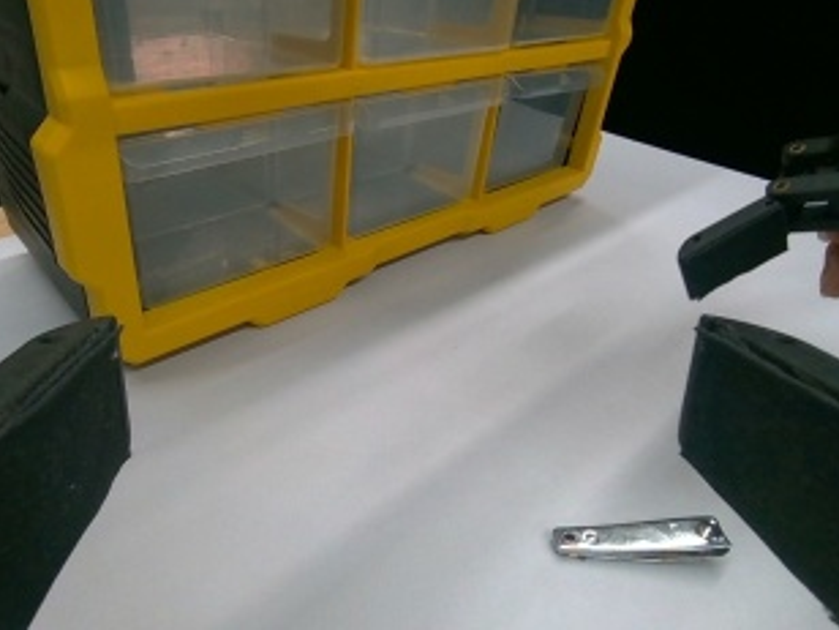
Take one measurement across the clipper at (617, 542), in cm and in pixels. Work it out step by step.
Physical span ~ 6.0 cm
Opposite edges: (554, 548), (725, 534)
Span in pixels = sqrt((725 - 554)**2 + (548 - 534)**2) = 172 px
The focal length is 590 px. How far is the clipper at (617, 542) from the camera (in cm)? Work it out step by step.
Distance from the camera = focal length * physical span / span in pixels = 590 * 6.0 / 172 = 20.6 cm
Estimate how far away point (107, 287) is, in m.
0.233
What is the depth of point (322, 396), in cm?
26.3
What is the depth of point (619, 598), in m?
0.189
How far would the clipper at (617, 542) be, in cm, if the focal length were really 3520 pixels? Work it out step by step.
Distance from the camera = focal length * physical span / span in pixels = 3520 * 6.0 / 172 = 122.8 cm
